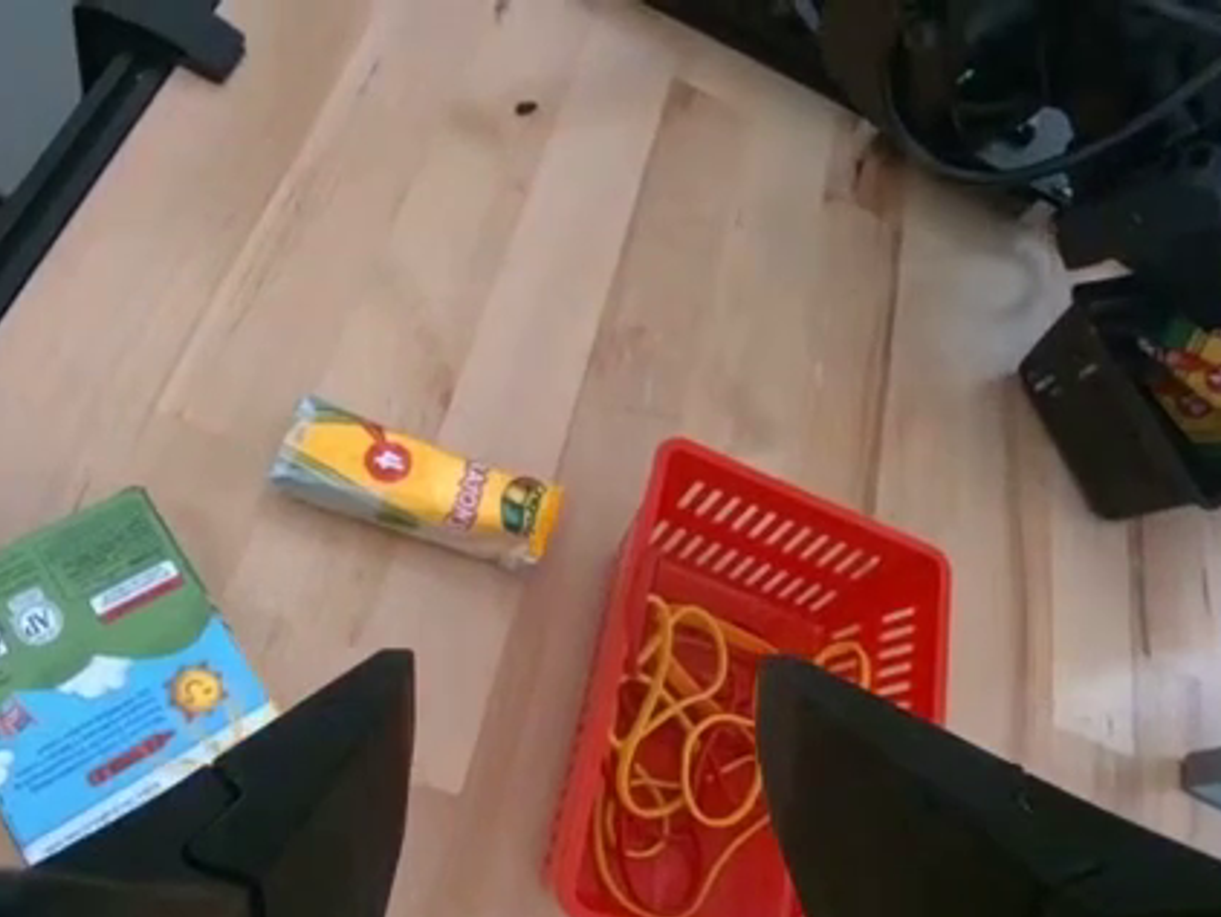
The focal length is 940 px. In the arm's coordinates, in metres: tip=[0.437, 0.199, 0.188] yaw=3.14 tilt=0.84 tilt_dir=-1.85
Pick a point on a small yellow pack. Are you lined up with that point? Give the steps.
Small yellow pack: at (415, 478)
Where the gripper would land if lowered vertically: (353, 862)
Gap right in the picture ≈ 0.008 m
Gap up in the picture ≈ 0.117 m
Picture right, in the arm's axes = (cos(yaw), sin(yaw)) = (cos(3.14), sin(3.14)) = (-1.000, 0.002)
Picture up, in the arm's axes = (-sin(yaw), cos(yaw)) = (-0.002, -1.000)
Move = gap right × picture right + gap up × picture up = 0.008 × (-1.000, 0.002) + 0.117 × (-0.002, -1.000) = (-0.008, -0.117) m
Goal = tip + move = (0.437, 0.199) + (-0.008, -0.117) = (0.429, 0.082) m
Length of the move = √((-0.008)² + (-0.117)²) = 0.117 m
Lined up (within 0.02 m)? 0.117 ≥ 0.02, so no
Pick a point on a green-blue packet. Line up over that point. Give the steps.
Green-blue packet: at (76, 666)
Where the gripper would land if lowered vertically: (353, 862)
Gap right in the picture ≈ -0.082 m
Gap up in the picture ≈ 0.045 m
Picture right, in the arm's axes = (cos(yaw), sin(yaw)) = (cos(3.14), sin(3.14)) = (-1.000, 0.002)
Picture up, in the arm's axes = (-sin(yaw), cos(yaw)) = (-0.002, -1.000)
Move = gap right × picture right + gap up × picture up = -0.082 × (-1.000, 0.002) + 0.045 × (-0.002, -1.000) = (0.082, -0.045) m
Goal = tip + move = (0.437, 0.199) + (0.082, -0.045) = (0.519, 0.154) m
Length of the move = √(0.082² + (-0.045)²) = 0.094 m
Lined up already (within 0.02 m)? 0.094 ≥ 0.02, so no
